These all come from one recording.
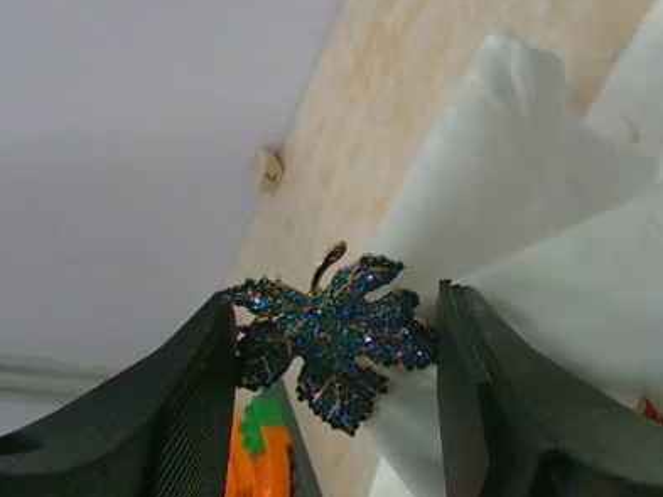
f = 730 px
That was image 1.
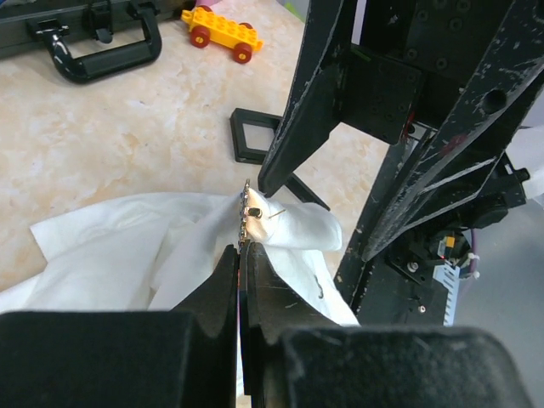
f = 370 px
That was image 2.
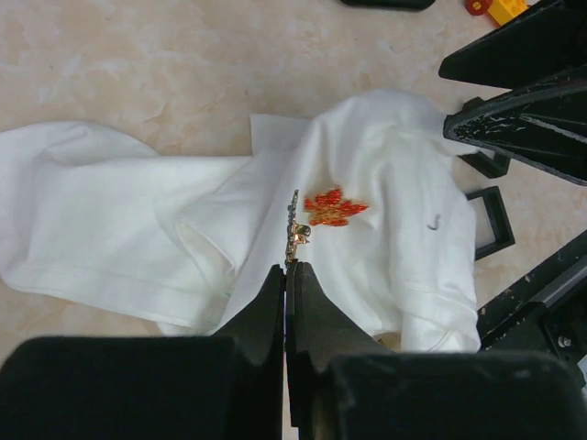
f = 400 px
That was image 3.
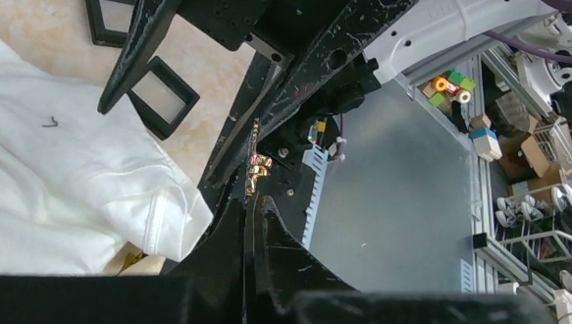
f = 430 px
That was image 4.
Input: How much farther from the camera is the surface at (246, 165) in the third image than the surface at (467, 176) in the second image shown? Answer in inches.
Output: 5.6 inches
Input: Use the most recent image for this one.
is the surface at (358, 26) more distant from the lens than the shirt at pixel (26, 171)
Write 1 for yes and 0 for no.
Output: 0
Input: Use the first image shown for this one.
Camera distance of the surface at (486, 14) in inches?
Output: approximately 15.5 inches
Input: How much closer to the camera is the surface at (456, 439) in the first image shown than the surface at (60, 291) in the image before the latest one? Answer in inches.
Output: 5.9 inches
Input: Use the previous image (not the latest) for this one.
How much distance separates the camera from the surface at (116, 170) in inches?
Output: approximately 10.6 inches
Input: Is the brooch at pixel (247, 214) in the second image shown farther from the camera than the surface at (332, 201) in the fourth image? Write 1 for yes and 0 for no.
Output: 0
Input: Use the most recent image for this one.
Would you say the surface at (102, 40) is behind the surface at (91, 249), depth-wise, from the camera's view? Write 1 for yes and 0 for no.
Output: 1
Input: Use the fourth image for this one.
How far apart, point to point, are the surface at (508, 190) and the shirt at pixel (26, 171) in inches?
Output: approximately 120.9 inches
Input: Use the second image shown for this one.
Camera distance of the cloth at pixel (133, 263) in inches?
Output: approximately 12.3 inches
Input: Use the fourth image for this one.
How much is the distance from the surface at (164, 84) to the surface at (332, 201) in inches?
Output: approximately 11.0 inches
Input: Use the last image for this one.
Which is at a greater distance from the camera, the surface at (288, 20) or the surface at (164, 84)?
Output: the surface at (164, 84)
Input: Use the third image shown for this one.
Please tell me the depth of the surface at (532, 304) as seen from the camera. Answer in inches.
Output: approximately 18.7 inches
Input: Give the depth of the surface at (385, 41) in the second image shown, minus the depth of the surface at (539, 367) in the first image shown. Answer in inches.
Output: 3.7 inches
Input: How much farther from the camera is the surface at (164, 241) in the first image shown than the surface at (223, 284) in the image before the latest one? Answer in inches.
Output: 16.5 inches
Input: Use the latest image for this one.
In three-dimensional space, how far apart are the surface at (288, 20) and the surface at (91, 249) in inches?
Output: approximately 9.4 inches
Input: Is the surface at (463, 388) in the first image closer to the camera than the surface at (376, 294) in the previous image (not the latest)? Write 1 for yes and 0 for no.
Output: 1
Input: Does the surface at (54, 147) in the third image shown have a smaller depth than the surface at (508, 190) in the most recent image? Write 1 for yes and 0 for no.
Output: 1
